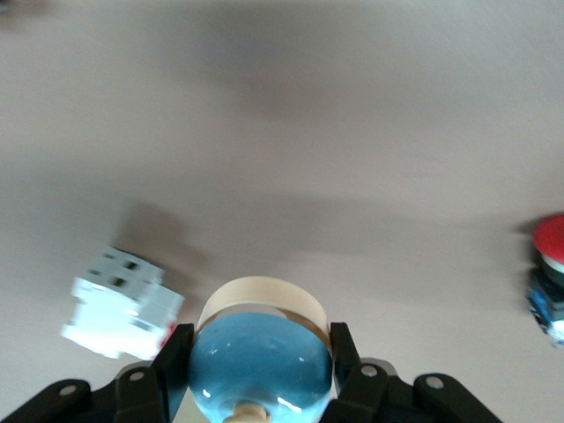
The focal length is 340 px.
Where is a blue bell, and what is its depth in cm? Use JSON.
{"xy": [259, 366], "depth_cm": 11.5}
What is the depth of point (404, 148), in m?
0.18
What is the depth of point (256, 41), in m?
0.17
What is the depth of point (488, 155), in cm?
18.1
